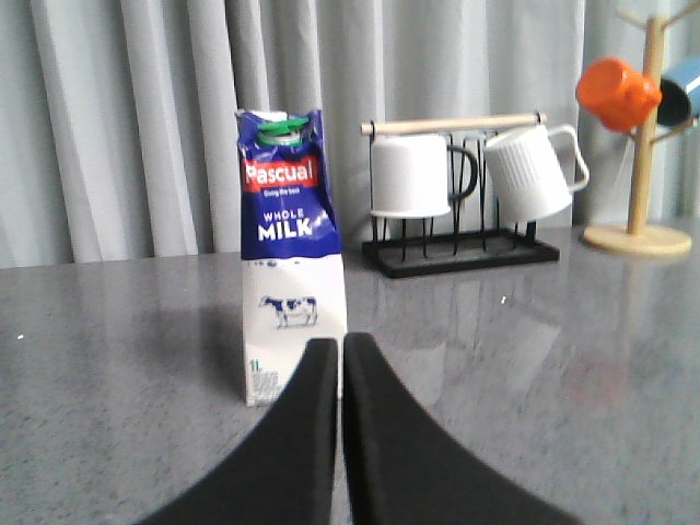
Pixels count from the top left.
1. Along the viewing direction, how far away is the spot at pixel [658, 58]? Give it in cm. Answer in a sentence.
Relative to the camera, the spot at pixel [658, 58] sits at a depth of 68.6 cm.
2. please estimate depth for the spot at pixel [421, 232]
Give it in cm. Answer in a sentence.
The distance between the camera and the spot at pixel [421, 232] comes out to 74.6 cm.
3. Estimate how far from the lens the spot at pixel [128, 31] is. Give it in cm. Answer in a sentence.
As far as I can tell, the spot at pixel [128, 31] is 69.4 cm from the camera.
4. Give me the range from the camera to the spot at pixel [170, 357]. Give it in cm. Answer in a sentence.
Seen from the camera, the spot at pixel [170, 357] lies at a depth of 45.7 cm.
5. Which is at less depth: the spot at pixel [397, 175] or the spot at pixel [234, 108]? Answer in a sentence.
Comparing the spot at pixel [397, 175] with the spot at pixel [234, 108], the nearer to the camera is the spot at pixel [397, 175].
6. Now find how far the spot at pixel [421, 232] is from the spot at pixel [658, 58]. Give it in cm. Answer in a sentence.
Measured point to point, the spot at pixel [658, 58] and the spot at pixel [421, 232] are 37.0 cm apart.
7. Measure how far the spot at pixel [128, 31] and the spot at pixel [234, 108] are from each other. Give it in cm. Answer in a sentence.
From the spot at pixel [128, 31] to the spot at pixel [234, 108] it is 16.0 cm.
8. Work out how far the spot at pixel [170, 357] is from the spot at pixel [397, 175]. Give it in cm. Answer in a sentence.
Going straight from the spot at pixel [170, 357] to the spot at pixel [397, 175] covers 30.2 cm.
